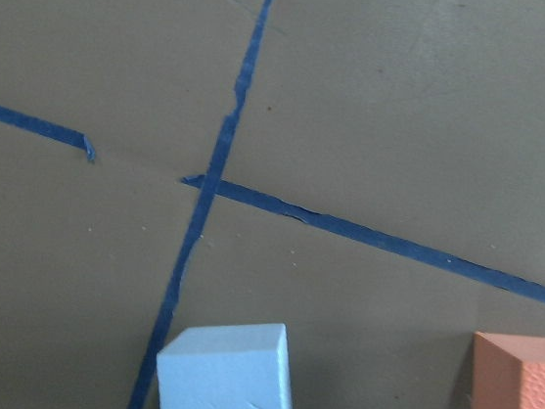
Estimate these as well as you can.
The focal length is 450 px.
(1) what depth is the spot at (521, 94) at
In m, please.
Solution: 0.275 metres
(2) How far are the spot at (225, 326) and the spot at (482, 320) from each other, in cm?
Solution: 15.7 centimetres
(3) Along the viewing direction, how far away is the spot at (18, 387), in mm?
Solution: 298 millimetres
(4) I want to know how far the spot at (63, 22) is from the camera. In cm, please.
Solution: 30.7 centimetres
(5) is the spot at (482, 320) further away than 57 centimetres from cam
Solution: no
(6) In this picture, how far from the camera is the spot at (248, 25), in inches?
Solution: 11.6 inches
